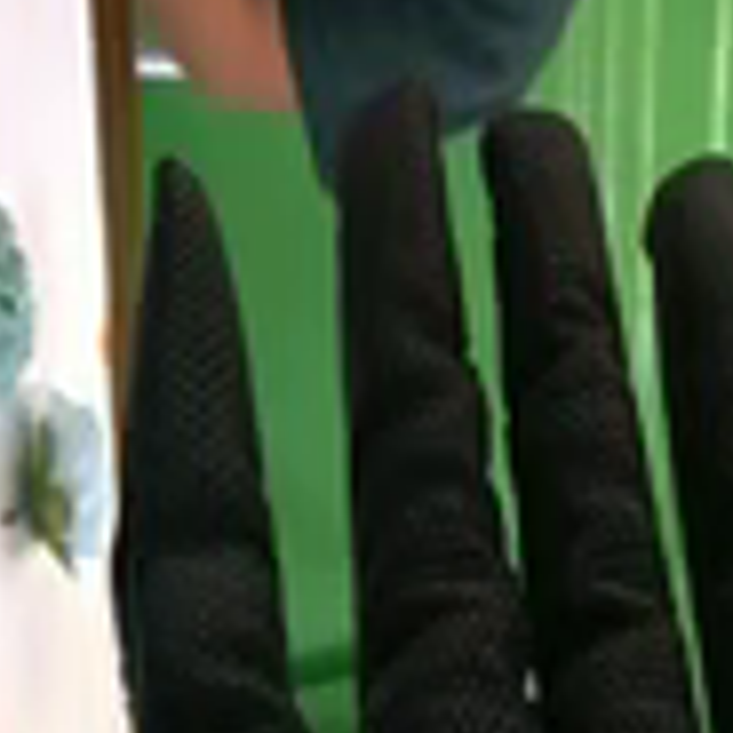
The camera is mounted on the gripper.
<question>What's the range from the camera to pixel (314, 282)? Use a full sentence.</question>
<answer>The distance from the camera to pixel (314, 282) comes out to 1.410 m.</answer>
<question>What's the camera depth reading for pixel (107, 330)? Use a full sentence.</question>
<answer>The camera sees pixel (107, 330) at a depth of 0.498 m.</answer>
<question>What's the as-the-crow-flies distance from pixel (91, 195) to pixel (322, 617)? Use a full sentence.</question>
<answer>The straight-line distance between pixel (91, 195) and pixel (322, 617) is 1.026 m.</answer>
<question>Give the range difference of pixel (211, 51) relative to pixel (91, 195). Use a full sentence.</question>
<answer>The range offset of pixel (211, 51) beyond pixel (91, 195) is 0.409 m.</answer>
<question>Guess how far pixel (83, 418) is from the lens. Use a full sentence.</question>
<answer>Pixel (83, 418) is at a depth of 0.402 m.</answer>
<question>Say whether pixel (51, 450) is located less than 1 m from the camera that shot this.</question>
<answer>yes</answer>
<question>Tell me the distance between pixel (314, 282) and pixel (107, 330). Use a full sentence.</question>
<answer>The vector from pixel (314, 282) to pixel (107, 330) has a length of 0.916 m.</answer>
<question>What's the camera depth reading for pixel (322, 617)? Use a full sentence.</question>
<answer>From the lens, pixel (322, 617) is about 1.466 m away.</answer>
